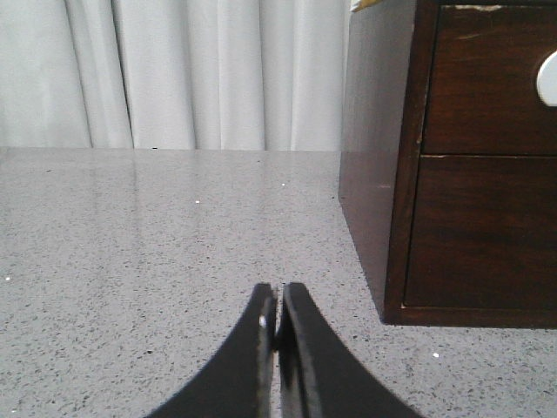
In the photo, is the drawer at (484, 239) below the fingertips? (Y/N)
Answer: N
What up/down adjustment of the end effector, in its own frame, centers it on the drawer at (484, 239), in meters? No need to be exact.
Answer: Down: 0.05 meters
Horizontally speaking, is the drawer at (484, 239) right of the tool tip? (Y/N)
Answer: Y
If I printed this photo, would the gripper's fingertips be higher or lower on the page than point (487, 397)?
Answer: Higher
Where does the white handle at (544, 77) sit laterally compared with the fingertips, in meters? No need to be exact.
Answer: Right: 0.14 meters
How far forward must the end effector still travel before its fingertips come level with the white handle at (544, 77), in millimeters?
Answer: 140 millimeters
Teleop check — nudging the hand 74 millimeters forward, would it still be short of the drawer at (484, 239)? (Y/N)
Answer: Y
